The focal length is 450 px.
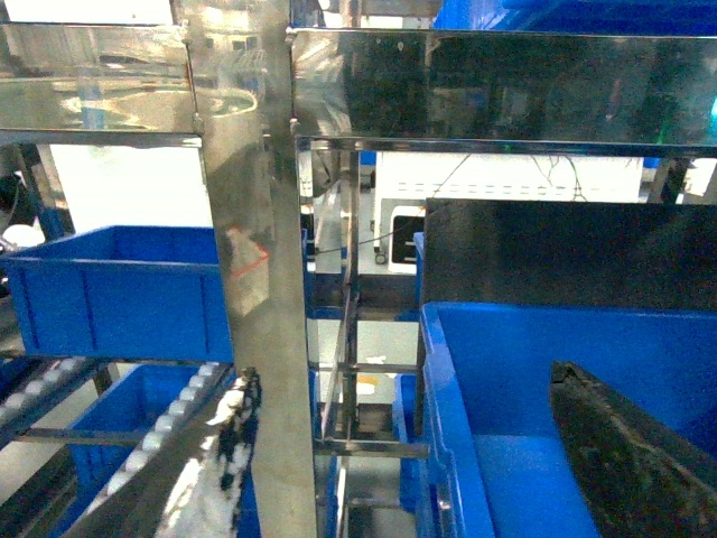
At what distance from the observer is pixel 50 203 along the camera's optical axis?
3.199ft

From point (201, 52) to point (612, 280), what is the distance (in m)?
0.468

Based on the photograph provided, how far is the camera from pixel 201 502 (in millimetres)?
70

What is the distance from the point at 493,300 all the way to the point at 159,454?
457 mm

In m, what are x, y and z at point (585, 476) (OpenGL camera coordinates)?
(0.041, -0.038, -0.086)

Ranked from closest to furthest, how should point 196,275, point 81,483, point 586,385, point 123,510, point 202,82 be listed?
point 123,510 < point 586,385 < point 202,82 < point 196,275 < point 81,483

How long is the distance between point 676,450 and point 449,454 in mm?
234

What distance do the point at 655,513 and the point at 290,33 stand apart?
166 millimetres

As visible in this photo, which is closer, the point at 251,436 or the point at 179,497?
the point at 179,497

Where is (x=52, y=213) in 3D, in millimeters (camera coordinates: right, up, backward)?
(-679, 144, -971)

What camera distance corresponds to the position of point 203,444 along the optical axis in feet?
0.239

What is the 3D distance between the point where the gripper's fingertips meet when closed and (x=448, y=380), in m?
0.274

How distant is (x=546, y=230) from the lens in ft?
1.546

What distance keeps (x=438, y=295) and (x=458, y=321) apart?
35 mm

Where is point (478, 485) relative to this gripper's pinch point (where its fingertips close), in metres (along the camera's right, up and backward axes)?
(0.056, -0.098, -0.163)

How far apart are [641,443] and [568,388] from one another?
0.021m

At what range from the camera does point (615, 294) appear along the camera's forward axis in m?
0.493

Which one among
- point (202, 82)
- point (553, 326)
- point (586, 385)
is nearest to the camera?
point (586, 385)

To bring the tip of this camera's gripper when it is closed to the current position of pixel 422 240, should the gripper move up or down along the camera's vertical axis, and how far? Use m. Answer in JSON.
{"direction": "up", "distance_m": 0.066}

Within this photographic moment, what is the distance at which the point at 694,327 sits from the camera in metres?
0.482

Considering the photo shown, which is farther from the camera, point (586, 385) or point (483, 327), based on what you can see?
point (483, 327)

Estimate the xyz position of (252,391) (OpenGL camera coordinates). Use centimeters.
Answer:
(-2.3, -2.2, -9.0)

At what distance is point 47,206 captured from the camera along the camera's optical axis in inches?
38.25

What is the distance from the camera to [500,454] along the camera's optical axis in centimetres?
50.9

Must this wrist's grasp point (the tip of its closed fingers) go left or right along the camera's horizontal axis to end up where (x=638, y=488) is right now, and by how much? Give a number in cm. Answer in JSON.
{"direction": "right", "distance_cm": 3.5}

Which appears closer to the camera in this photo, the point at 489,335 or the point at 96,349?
the point at 489,335

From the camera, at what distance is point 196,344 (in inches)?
27.47
